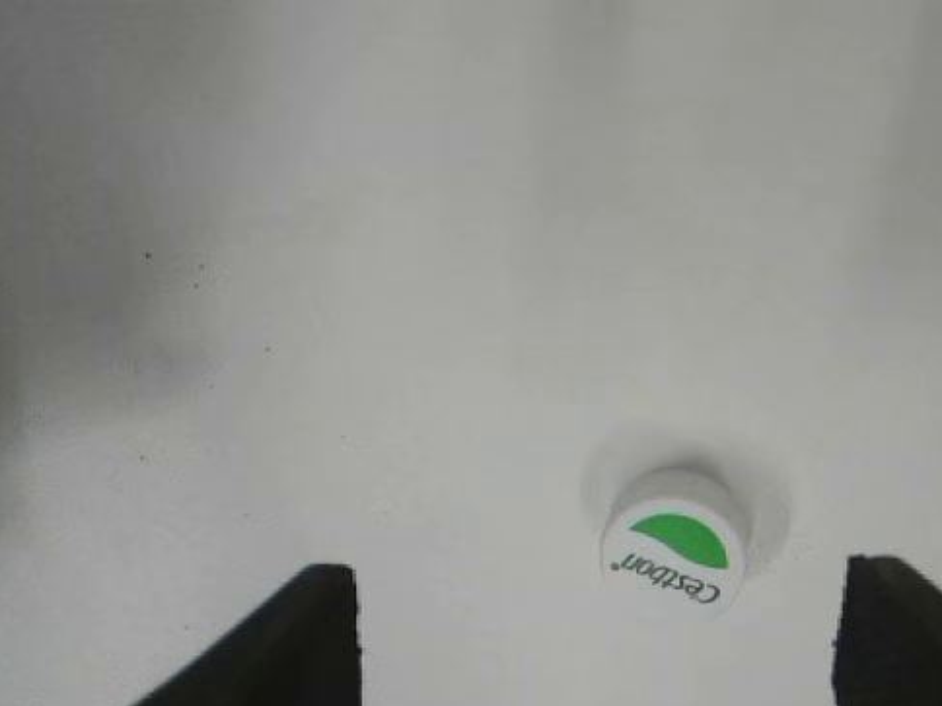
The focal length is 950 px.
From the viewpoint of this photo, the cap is 19 centimeters away.
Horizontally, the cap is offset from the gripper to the right.
